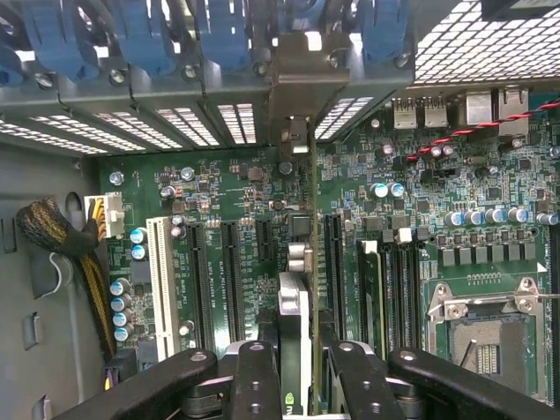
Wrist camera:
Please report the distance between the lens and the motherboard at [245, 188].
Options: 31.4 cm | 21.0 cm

21.0 cm

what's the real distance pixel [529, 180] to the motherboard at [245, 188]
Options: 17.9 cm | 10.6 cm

17.9 cm

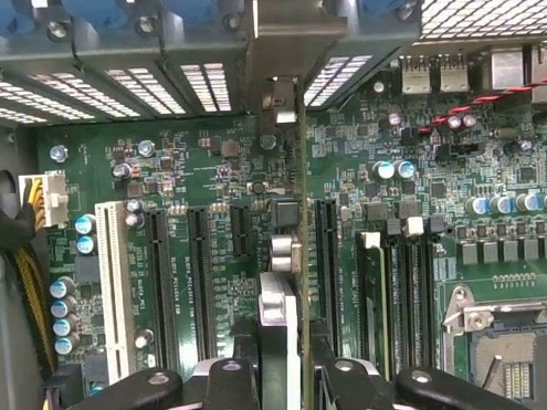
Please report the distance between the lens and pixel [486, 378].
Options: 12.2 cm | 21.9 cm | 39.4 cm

21.9 cm

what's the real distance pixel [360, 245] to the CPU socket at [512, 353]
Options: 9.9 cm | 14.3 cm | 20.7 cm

9.9 cm

